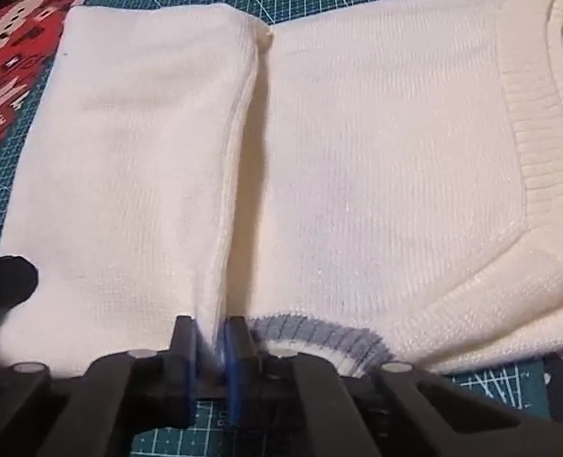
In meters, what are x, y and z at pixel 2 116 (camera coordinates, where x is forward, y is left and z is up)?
(0.362, 0.218, 0.088)

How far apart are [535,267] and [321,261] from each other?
7.2 cm

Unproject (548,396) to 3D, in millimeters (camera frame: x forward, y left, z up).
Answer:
(138, -82, -51)

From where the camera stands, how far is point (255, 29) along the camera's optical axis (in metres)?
0.245

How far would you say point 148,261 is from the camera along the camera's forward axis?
174 mm

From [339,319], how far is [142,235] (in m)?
0.074

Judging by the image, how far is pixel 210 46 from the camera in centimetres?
21.8

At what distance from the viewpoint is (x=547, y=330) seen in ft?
0.463

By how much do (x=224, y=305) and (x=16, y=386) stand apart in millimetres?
92

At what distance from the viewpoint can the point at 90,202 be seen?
0.200 m

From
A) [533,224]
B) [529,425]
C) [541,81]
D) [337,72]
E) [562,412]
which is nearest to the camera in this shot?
[529,425]

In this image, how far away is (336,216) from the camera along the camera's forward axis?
187 millimetres

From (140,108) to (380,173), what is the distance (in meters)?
0.104

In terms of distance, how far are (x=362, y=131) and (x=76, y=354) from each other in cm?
13.6

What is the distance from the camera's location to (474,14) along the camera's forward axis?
0.739 feet

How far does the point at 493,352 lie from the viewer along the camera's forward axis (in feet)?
0.474

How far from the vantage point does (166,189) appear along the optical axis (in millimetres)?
187

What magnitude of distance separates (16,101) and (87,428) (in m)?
0.375

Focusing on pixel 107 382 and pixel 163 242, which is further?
pixel 163 242

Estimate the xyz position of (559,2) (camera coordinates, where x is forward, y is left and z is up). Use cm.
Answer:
(21.0, -13.9, 10.5)

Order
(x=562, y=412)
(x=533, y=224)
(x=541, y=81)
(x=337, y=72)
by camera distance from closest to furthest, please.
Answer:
(x=562, y=412), (x=533, y=224), (x=541, y=81), (x=337, y=72)

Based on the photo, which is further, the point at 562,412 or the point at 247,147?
the point at 247,147

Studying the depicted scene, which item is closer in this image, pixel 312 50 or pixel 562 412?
pixel 562 412
